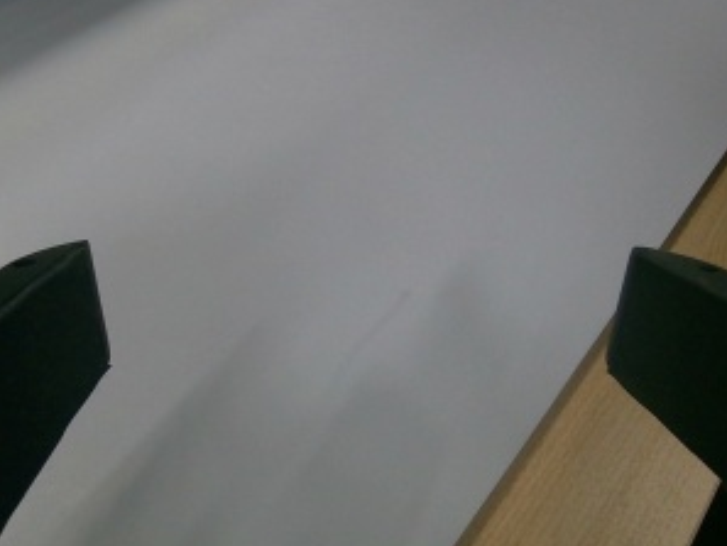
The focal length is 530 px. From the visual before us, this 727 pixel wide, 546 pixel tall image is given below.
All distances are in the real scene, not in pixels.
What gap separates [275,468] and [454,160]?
0.109 metres

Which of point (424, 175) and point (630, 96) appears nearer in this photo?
point (424, 175)

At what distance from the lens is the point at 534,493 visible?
13.5 centimetres

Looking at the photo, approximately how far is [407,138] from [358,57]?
4.3 cm

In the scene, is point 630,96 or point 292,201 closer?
point 292,201

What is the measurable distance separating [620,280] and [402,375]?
0.072 m

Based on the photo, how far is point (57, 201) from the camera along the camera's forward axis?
0.148 meters

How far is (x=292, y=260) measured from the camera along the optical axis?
0.147 metres

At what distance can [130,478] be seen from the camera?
113 mm

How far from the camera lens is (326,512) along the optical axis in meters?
0.115

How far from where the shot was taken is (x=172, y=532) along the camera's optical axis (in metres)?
0.109

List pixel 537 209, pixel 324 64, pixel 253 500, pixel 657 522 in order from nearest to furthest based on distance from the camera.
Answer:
1. pixel 253 500
2. pixel 657 522
3. pixel 537 209
4. pixel 324 64

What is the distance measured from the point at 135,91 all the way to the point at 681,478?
0.198 metres

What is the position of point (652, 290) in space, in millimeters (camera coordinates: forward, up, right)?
(88, -3, 46)

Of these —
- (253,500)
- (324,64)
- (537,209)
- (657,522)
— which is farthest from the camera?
(324,64)

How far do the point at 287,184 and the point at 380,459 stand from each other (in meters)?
0.084

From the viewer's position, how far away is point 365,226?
15.6 centimetres

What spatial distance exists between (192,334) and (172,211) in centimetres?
4.0

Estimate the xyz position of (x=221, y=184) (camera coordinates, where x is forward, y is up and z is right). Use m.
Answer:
(0.158, 0.027, -0.043)

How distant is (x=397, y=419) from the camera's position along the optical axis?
12.7cm

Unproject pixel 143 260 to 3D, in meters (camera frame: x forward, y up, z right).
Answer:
(0.141, 0.003, -0.060)

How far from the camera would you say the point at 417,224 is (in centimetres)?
15.9

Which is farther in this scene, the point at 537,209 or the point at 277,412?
the point at 537,209
